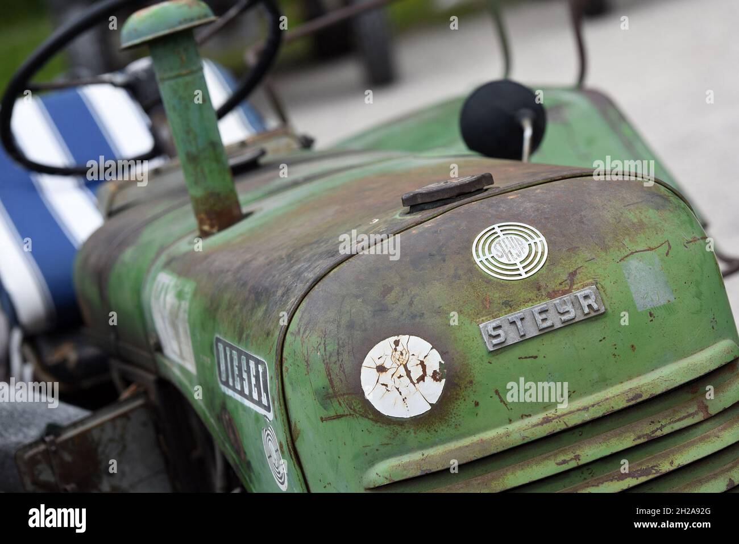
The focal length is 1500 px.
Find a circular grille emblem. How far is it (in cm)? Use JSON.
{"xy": [510, 250], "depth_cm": 183.5}
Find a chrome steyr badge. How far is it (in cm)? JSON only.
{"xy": [542, 318], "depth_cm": 179.8}
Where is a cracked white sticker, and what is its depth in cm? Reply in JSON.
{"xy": [403, 376], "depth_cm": 178.1}
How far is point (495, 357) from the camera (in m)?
1.789
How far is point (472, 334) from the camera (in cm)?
179.0
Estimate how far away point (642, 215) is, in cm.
190.0
